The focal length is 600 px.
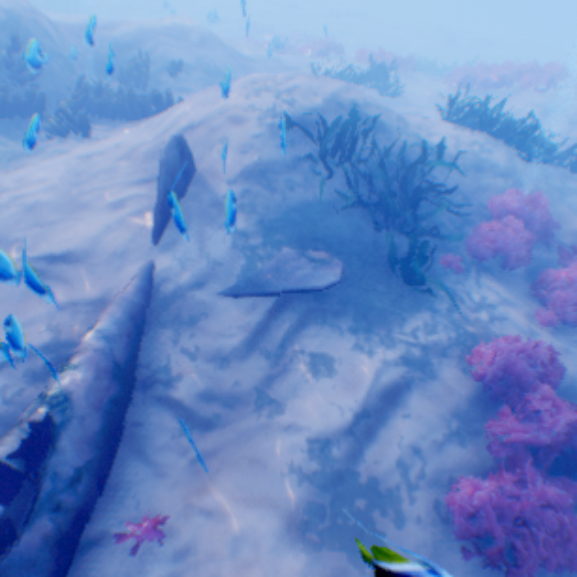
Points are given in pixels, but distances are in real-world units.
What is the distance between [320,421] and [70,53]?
13.3 metres

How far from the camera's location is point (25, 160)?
11.7m

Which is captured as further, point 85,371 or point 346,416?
point 346,416

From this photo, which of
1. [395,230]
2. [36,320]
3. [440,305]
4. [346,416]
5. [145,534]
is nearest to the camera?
[145,534]

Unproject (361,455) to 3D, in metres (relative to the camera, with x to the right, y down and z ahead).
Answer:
(0.87, 2.00, 6.98)

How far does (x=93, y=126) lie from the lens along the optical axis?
13.9 meters

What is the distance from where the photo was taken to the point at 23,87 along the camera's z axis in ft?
46.4

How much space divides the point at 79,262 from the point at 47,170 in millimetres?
3595

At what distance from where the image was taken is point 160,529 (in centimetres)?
597

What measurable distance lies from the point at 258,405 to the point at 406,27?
52284mm

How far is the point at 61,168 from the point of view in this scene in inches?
440

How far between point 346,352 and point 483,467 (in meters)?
2.20

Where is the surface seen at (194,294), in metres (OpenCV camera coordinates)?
(-1.27, 0.11, 8.12)

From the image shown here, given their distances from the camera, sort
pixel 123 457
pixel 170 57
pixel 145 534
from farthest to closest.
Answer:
pixel 170 57
pixel 123 457
pixel 145 534

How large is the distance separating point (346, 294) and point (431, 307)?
1285 millimetres

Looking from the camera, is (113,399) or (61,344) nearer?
(113,399)

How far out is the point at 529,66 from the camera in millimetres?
24911

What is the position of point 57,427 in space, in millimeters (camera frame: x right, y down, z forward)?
(-2360, 1441, 6011)

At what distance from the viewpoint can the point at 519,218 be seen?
11.0 m

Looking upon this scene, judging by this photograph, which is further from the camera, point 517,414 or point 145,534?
point 517,414

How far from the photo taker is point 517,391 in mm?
7681

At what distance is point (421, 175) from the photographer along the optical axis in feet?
36.3

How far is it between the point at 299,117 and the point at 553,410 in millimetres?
6532
